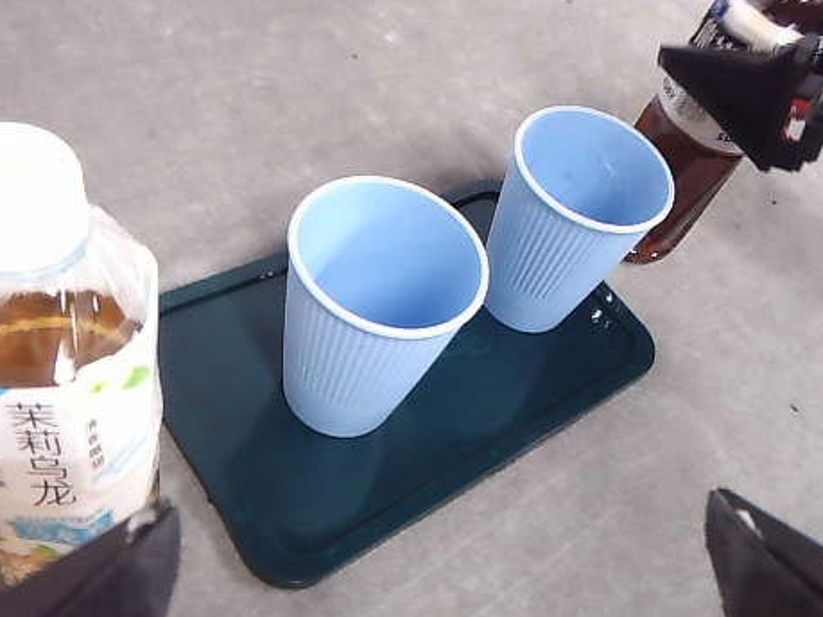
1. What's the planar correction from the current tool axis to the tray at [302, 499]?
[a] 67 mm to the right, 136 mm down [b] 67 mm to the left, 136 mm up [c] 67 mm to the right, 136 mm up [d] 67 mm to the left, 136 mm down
d
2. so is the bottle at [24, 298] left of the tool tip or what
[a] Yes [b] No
a
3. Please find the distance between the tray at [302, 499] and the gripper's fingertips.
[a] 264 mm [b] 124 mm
a
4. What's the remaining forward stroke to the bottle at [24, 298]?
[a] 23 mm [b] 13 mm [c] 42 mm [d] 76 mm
d
